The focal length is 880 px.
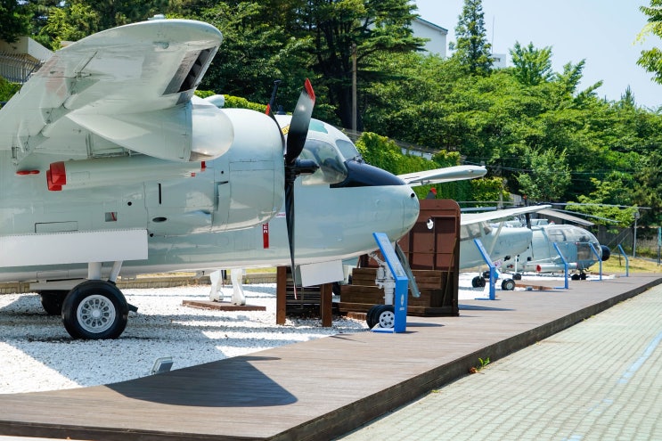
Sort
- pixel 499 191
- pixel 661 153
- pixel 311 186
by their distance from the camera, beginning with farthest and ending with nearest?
pixel 661 153 > pixel 499 191 > pixel 311 186

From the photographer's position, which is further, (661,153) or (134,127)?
(661,153)

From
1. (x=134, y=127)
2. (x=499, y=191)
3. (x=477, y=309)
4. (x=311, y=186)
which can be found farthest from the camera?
(x=499, y=191)

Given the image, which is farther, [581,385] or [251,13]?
[251,13]

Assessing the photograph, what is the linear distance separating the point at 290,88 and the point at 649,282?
2113 centimetres

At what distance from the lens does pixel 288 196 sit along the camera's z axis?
1343cm

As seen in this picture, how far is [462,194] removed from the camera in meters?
57.6

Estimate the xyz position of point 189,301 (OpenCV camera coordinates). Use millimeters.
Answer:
(-3102, 1775, 19375)

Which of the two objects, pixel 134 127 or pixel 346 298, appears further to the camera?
pixel 346 298

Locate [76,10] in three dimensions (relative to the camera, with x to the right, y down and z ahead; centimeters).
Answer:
(-1239, -1023, 4303)

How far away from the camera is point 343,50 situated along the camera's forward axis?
57.8 meters

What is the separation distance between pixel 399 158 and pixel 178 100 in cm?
3752

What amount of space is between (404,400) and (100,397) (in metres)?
3.10

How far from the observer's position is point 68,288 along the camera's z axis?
47.7ft

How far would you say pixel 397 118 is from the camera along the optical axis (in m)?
62.3

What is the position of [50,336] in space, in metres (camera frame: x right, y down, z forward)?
(-4.14, 1.71, 13.06)

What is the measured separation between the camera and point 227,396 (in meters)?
8.04

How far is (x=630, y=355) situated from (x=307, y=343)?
17.9 ft

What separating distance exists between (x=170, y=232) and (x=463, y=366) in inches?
195

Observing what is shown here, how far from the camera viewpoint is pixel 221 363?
10.2m

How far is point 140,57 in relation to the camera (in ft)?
27.5

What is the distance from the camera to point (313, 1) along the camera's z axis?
56.8 metres

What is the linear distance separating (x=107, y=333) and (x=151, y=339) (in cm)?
71
